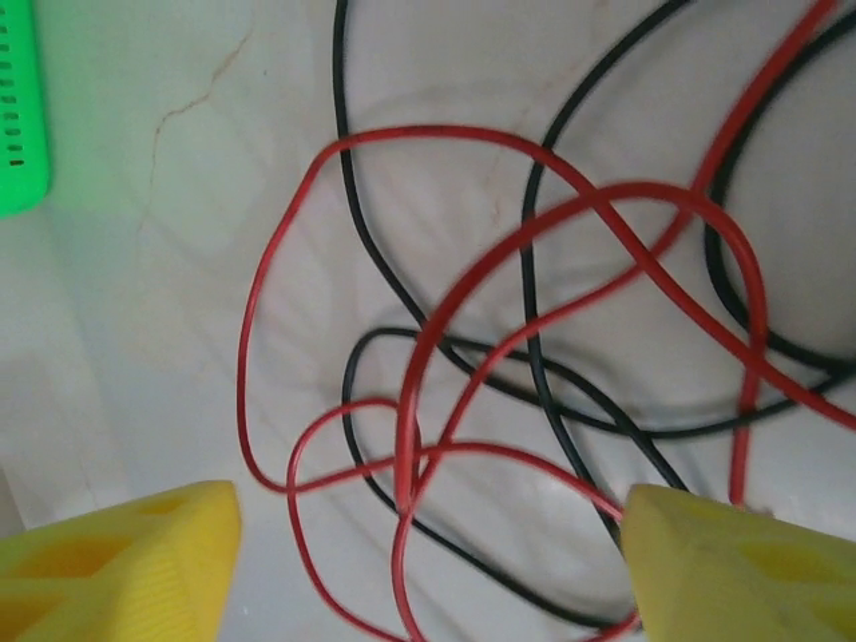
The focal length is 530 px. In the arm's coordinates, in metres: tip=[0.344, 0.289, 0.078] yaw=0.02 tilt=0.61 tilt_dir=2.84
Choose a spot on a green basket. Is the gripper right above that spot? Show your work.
Green basket: pixel (24, 163)
Going straight down, the gripper lands at: (555, 395)
Error right in the image ≈ -0.269 m
Error up in the image ≈ 0.061 m
Image right, in the arm's axes = (cos(yaw), sin(yaw)) = (cos(0.02), sin(0.02)) = (1.000, 0.020)
Image up, in the arm's axes = (-sin(yaw), cos(yaw)) = (-0.020, 1.000)
Move = error right × image right + error up × image up = -0.269 × (1.000, 0.020) + 0.061 × (-0.020, 1.000) = (-0.270, 0.056) m
New position = tip + move = (0.344, 0.289) + (-0.270, 0.056) = (0.074, 0.345) m
Length of the move = √((-0.270)² + 0.056²) = 0.276 m
Lined up (within 0.02 m)? 0.276 ≥ 0.02, so no
